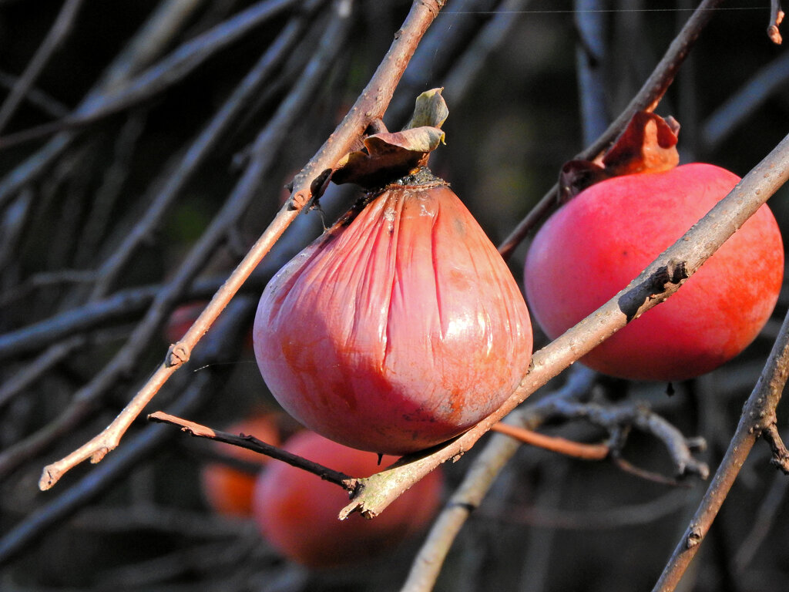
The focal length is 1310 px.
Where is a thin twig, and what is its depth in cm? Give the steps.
Position in the image: (256, 448)
Edges: (152, 413), (356, 482)
Apparent size = sqrt((356 - 152)^2 + (482 - 413)^2) = 215 px
Physical size: about 4.9 cm
Distance = focal length * physical size / apparent size = 1310 * 4.9 / 215 = 29.9 cm
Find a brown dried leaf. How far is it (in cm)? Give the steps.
Position in the image: (626, 154)
Edges: (559, 189), (679, 129)
Apparent size = sqrt((679 - 559)^2 + (189 - 129)^2) = 134 px
Physical size: about 4.0 cm
Distance = focal length * physical size / apparent size = 1310 * 4.0 / 134 = 39.1 cm
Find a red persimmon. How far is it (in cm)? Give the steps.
Position in the image: (395, 324)
Edges: (284, 406), (495, 248)
Apparent size = sqrt((495 - 284)^2 + (406 - 248)^2) = 264 px
Physical size: about 6.2 cm
Distance = focal length * physical size / apparent size = 1310 * 6.2 / 264 = 30.8 cm
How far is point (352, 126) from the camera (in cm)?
31.1
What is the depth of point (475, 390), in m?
0.306
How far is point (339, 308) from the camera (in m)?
0.305
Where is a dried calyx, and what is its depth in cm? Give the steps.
Position in the image: (397, 148)
Edges: (337, 183), (448, 109)
Apparent size = sqrt((448 - 337)^2 + (183 - 109)^2) = 133 px
Physical size: about 3.3 cm
Distance = focal length * physical size / apparent size = 1310 * 3.3 / 133 = 32.5 cm
